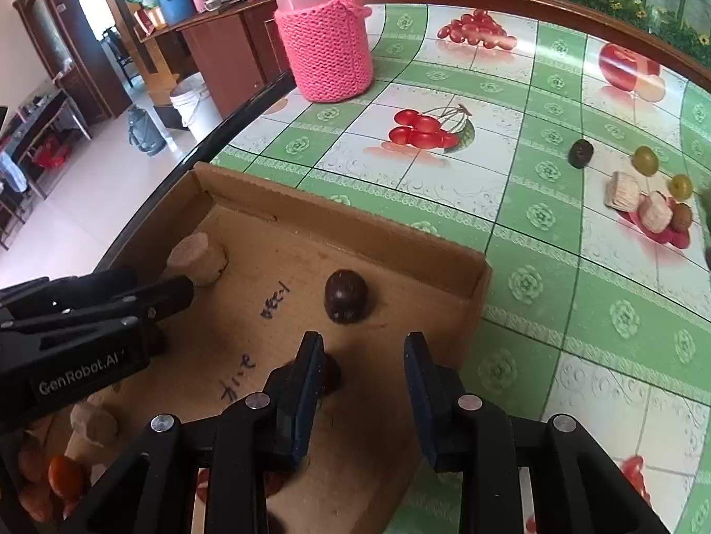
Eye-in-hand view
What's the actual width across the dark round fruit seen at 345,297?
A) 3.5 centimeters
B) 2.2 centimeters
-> B)
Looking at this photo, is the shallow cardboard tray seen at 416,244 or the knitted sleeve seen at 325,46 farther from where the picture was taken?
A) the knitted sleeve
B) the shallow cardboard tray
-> A)
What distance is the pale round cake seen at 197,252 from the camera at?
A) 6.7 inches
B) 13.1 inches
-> A)
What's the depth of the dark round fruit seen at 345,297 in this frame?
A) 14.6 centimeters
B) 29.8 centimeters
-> A)
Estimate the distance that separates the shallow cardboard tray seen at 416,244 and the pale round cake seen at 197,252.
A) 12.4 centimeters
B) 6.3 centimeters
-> A)
